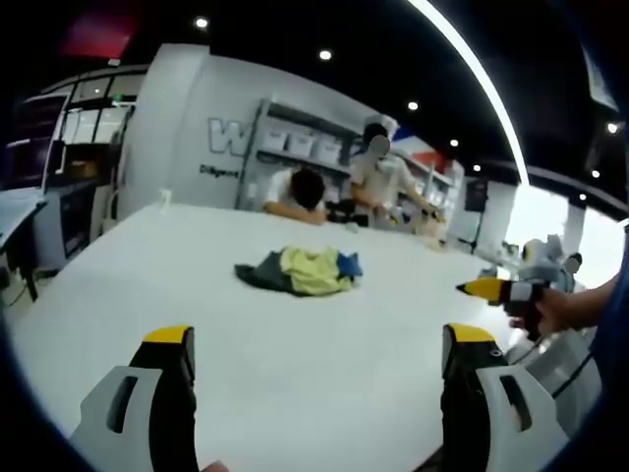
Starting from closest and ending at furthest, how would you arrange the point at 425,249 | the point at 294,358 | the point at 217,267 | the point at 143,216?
the point at 294,358
the point at 217,267
the point at 143,216
the point at 425,249

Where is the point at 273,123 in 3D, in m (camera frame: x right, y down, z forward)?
(-0.642, -1.592, 2.569)

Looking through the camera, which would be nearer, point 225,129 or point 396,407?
point 396,407

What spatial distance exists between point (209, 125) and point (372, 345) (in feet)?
9.825

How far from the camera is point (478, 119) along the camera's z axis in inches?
103.03

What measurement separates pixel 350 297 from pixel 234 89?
306.3 cm

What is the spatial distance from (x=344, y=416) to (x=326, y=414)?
0.79 inches

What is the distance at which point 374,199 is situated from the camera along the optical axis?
1759 mm

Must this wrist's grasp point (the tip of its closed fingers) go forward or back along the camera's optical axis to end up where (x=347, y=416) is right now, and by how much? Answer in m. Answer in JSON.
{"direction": "forward", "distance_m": 0.041}

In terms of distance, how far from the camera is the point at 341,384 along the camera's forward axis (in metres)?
0.212

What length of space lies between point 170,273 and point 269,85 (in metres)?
3.103

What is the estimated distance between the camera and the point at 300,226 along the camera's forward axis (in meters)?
1.090

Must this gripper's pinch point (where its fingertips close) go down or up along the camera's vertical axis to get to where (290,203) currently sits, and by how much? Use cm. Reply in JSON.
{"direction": "up", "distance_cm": 27.6}

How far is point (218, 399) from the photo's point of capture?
5.86 inches

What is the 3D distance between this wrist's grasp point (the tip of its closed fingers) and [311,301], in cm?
28.9

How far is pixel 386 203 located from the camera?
1770 mm

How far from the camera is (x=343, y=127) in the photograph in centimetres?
246.1

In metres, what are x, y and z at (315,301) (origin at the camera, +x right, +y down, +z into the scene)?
(-0.007, 0.128, 0.406)

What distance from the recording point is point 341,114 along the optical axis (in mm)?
3044

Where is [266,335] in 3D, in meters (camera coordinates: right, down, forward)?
(-0.077, 0.144, 0.276)

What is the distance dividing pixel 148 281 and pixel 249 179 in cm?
205.3

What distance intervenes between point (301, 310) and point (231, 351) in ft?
0.532

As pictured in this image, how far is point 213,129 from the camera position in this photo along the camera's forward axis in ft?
7.492

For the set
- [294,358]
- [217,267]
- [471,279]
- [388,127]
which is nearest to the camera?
[294,358]

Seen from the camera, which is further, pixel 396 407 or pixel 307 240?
pixel 307 240

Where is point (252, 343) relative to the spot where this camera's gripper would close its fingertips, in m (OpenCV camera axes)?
(-0.090, 0.096, 0.127)

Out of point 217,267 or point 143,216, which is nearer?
point 217,267
